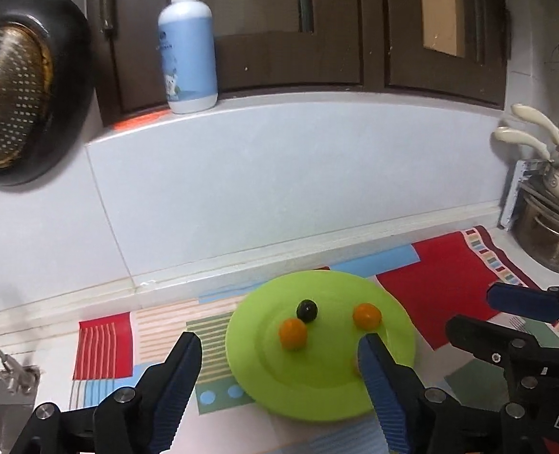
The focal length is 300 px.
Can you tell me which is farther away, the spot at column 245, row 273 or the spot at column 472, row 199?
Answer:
the spot at column 472, row 199
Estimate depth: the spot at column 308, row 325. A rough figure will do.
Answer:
13 inches
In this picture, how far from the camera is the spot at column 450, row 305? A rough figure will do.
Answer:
14 inches
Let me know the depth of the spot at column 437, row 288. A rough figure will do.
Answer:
15 inches
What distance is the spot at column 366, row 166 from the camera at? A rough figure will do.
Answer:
15 inches
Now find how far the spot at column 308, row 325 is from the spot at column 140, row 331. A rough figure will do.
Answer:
9 inches
